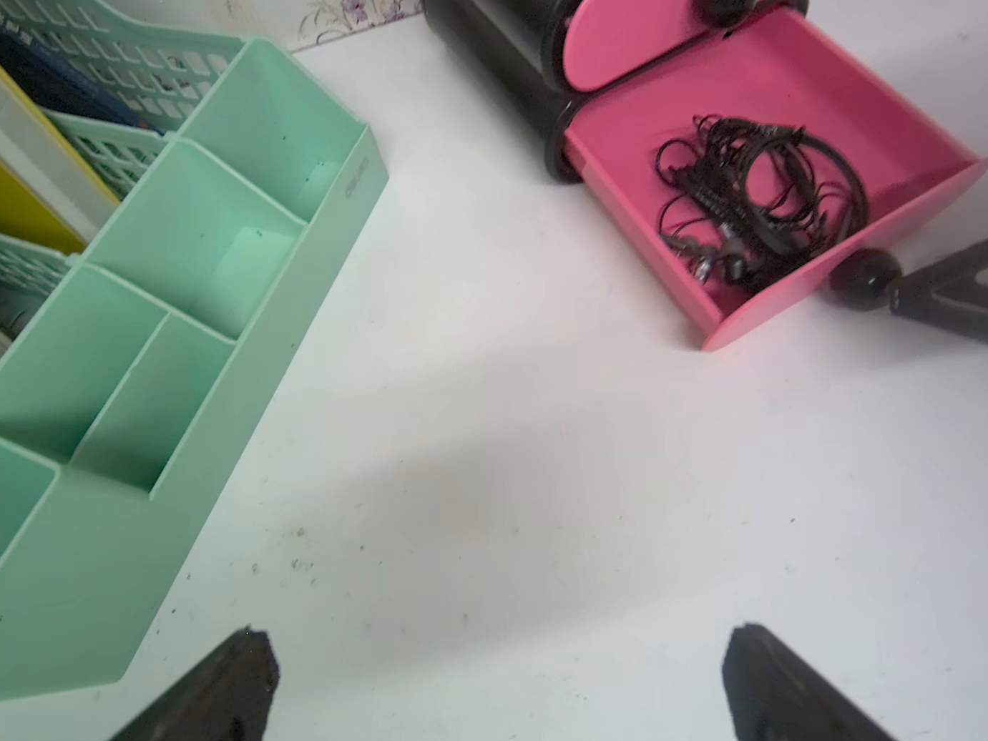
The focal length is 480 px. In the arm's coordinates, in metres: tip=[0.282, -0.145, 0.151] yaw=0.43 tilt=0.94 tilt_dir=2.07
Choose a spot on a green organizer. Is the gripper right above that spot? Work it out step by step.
Green organizer: at (1, 590)
Going straight down, the gripper lands at: (531, 641)
Gap right in the image: about -0.188 m
Gap up in the image: about 0.017 m
Image right, in the arm's axes = (cos(yaw), sin(yaw)) = (cos(0.43), sin(0.43)) = (0.909, 0.417)
Image up, in the arm's axes = (-sin(yaw), cos(yaw)) = (-0.417, 0.909)
Move = gap right * image right + gap up * image up = -0.188 * (0.909, 0.417) + 0.017 * (-0.417, 0.909) = (-0.178, -0.063) m
Goal = tip + move = (0.282, -0.145) + (-0.178, -0.063) = (0.104, -0.208) m
Length of the move = sqrt((-0.178)^2 + (-0.063)^2) = 0.189 m
Lined up (within 0.02 m)? 0.189 >= 0.02, so no
